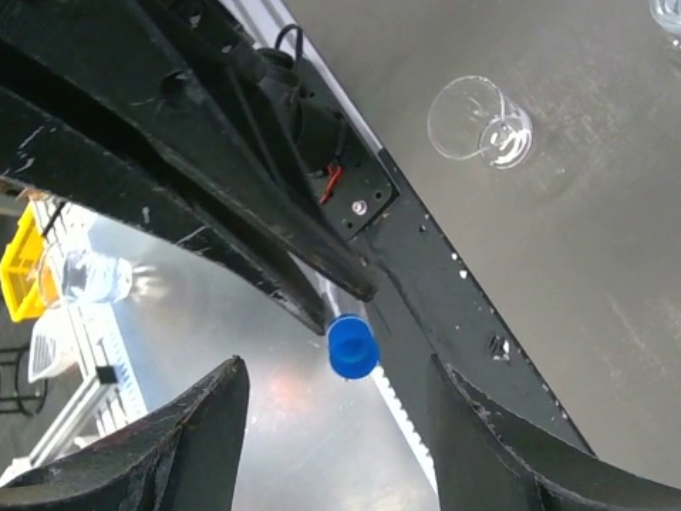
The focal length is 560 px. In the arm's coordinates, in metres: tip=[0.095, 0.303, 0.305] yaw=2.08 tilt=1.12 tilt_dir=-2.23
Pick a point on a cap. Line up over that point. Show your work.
Cap: at (351, 349)
Spot straight below the gripper: (337, 372)
Error right in the image ≈ 0.009 m
Error up in the image ≈ 0.006 m
Image right, in the arm's axes = (cos(yaw), sin(yaw)) = (cos(2.08), sin(2.08)) = (-0.487, 0.873)
Image up, in the arm's axes = (-sin(yaw), cos(yaw)) = (-0.873, -0.487)
Move = error right * image right + error up * image up = 0.009 * (-0.487, 0.873) + 0.006 * (-0.873, -0.487) = (-0.010, 0.005) m
Goal = tip + move = (0.095, 0.303) + (-0.010, 0.005) = (0.085, 0.308) m
Length of the move = sqrt((-0.010)^2 + 0.005^2) = 0.011 m
Already lined up (within 0.02 m)? 0.011 < 0.02, so yes
